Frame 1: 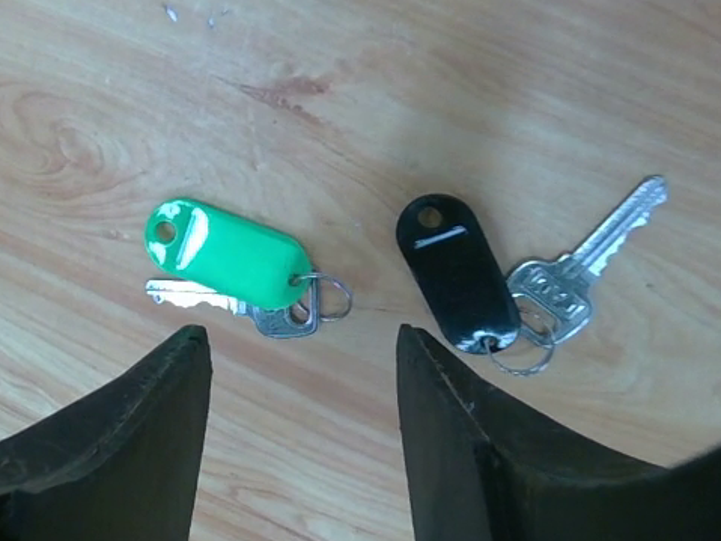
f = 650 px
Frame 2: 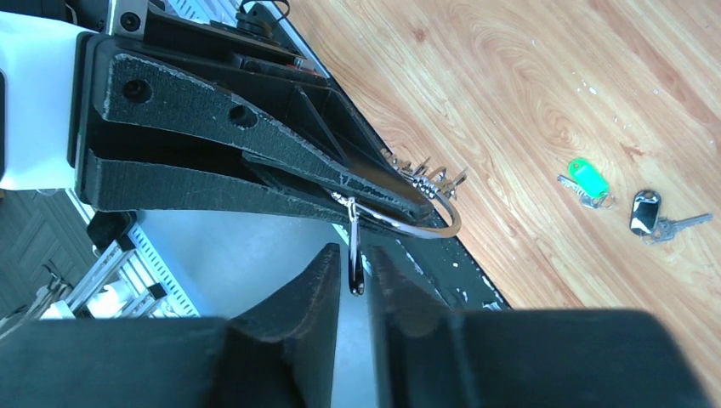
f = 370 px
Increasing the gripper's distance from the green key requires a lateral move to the left.
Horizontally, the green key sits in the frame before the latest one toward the left.
